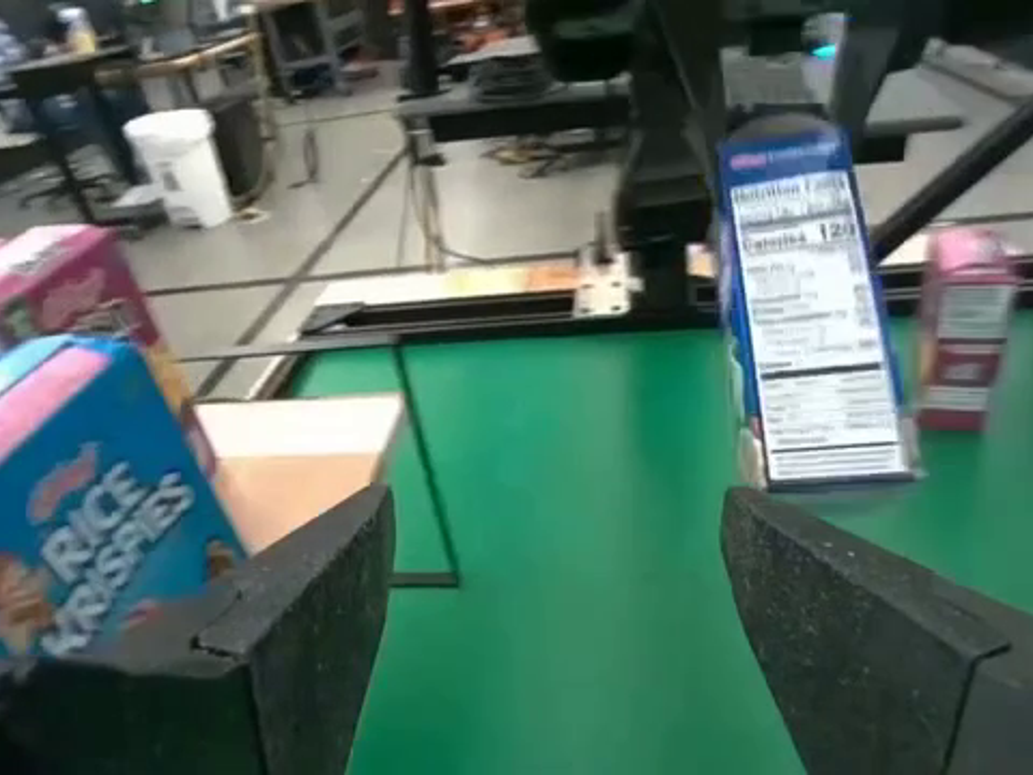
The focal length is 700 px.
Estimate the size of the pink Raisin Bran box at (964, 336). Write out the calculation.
Physical span ≈ 13.5 cm
Endpoints: (953, 428), (977, 232)
Span in pixels = √((977 − 953)² + (428 − 232)²) = 197 px
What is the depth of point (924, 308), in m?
0.491
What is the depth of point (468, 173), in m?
3.914
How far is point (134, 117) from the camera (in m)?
3.926
